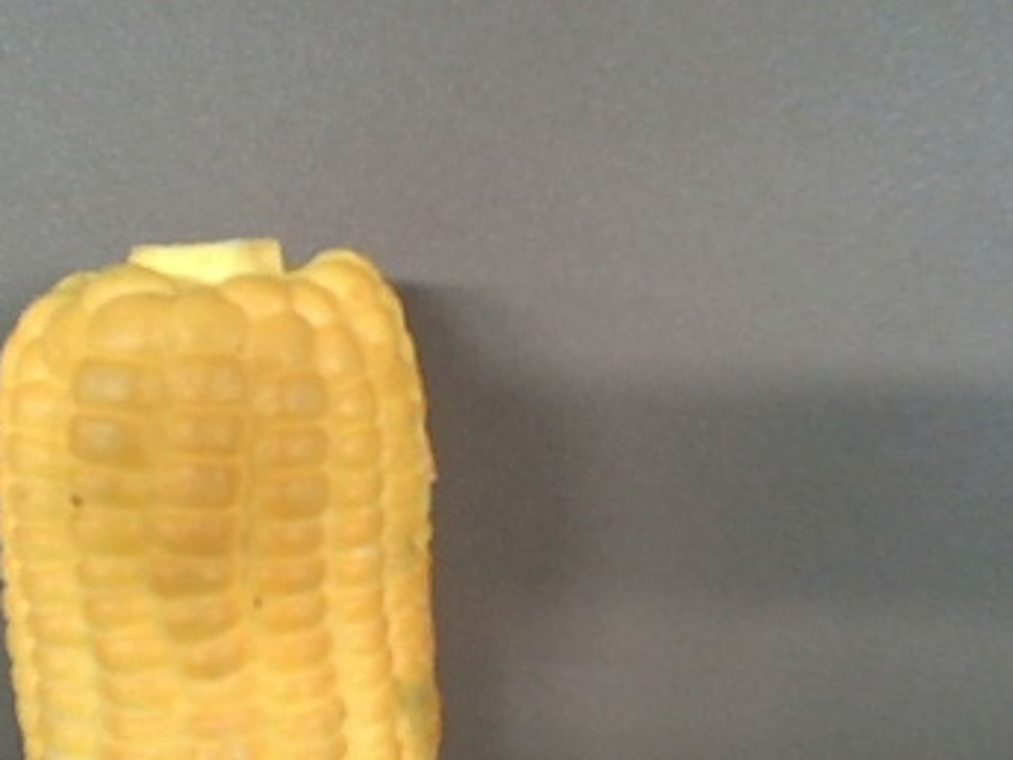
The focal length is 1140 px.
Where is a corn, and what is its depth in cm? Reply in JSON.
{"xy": [213, 469], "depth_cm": 11.4}
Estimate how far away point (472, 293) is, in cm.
15.6
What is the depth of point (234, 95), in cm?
15.2
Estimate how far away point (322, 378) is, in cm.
11.8
